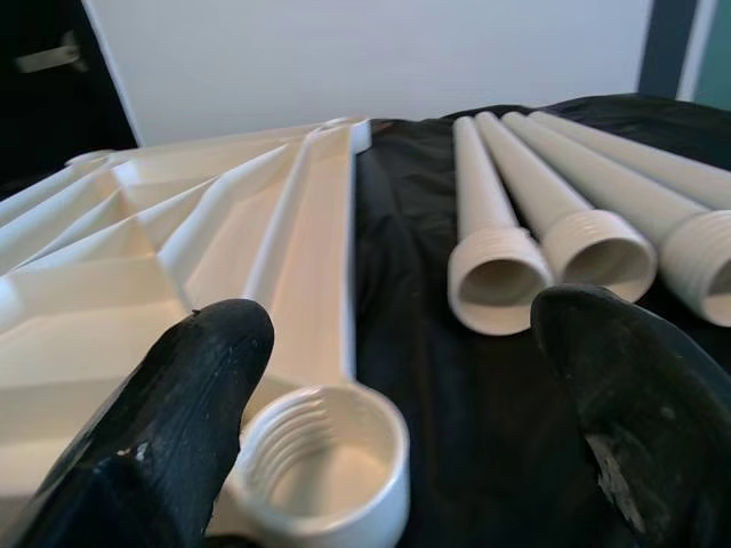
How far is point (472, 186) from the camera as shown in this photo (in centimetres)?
31.5

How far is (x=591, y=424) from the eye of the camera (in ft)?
0.264

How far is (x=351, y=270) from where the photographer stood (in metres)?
0.251

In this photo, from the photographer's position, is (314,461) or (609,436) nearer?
(609,436)

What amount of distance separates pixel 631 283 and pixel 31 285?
1.140 feet

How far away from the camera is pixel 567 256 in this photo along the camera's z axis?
0.210 m

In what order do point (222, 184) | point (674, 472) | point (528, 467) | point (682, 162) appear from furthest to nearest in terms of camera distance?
point (222, 184)
point (682, 162)
point (528, 467)
point (674, 472)

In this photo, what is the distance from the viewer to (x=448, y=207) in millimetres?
346

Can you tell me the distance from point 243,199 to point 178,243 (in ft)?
0.384

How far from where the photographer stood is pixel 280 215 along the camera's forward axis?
32.9 cm

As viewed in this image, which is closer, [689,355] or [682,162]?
[689,355]

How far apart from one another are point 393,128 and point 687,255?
43.9 cm

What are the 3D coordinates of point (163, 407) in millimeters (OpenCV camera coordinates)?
(-27, 18, 62)

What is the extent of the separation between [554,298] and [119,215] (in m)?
0.395

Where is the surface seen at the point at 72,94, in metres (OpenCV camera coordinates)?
(-0.499, -0.298, 0.784)

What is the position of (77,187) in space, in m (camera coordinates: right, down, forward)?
(-0.301, -0.085, 0.480)

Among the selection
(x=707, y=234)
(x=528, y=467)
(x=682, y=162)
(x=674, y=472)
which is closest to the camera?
(x=674, y=472)

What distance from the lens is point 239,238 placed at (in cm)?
32.7

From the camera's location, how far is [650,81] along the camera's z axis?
2.302 feet

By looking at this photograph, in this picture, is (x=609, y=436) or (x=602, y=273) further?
(x=602, y=273)

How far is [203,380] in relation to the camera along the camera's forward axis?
69 mm

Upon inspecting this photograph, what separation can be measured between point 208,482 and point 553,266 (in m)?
0.185

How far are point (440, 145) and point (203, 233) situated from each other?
0.301 m
